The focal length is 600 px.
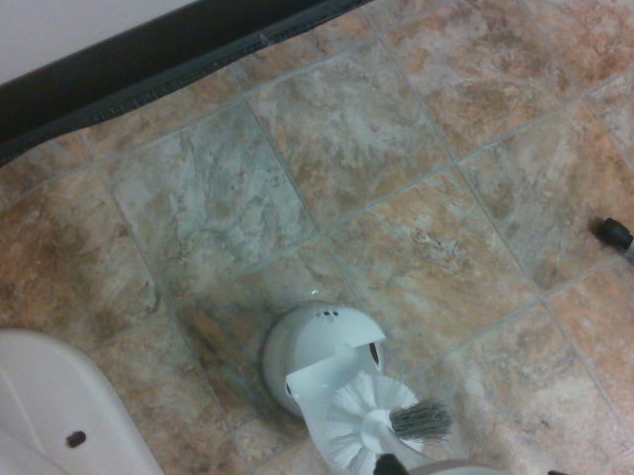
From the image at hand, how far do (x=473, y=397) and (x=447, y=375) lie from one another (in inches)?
1.47

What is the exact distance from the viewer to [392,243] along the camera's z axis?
726 millimetres

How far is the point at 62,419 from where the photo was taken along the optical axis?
0.634 m

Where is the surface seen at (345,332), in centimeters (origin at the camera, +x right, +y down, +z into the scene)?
(2.5, 8.2, 52.1)

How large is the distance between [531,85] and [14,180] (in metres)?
0.648

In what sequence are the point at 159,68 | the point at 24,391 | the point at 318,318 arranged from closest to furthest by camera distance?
the point at 318,318
the point at 24,391
the point at 159,68

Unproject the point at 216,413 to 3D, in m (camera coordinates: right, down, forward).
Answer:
(-0.110, 0.193, 0.666)

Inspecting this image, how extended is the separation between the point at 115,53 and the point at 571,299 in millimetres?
596

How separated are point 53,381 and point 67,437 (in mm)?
60

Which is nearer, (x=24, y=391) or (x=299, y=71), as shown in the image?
(x=24, y=391)

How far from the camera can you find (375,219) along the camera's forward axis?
0.732m

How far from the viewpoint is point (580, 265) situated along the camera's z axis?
0.739m

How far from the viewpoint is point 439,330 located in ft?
2.313

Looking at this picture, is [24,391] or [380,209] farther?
[380,209]

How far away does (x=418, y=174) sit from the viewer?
0.750 meters

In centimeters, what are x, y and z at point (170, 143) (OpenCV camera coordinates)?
(-17.6, -11.4, 73.0)

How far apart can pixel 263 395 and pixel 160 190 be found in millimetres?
268

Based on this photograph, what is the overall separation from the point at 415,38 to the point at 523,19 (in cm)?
15.2

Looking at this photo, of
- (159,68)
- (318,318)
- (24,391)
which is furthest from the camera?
(159,68)

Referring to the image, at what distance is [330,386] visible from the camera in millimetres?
531

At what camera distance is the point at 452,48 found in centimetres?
79.2

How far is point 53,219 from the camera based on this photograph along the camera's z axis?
2.286 ft

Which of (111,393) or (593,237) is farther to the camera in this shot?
(593,237)
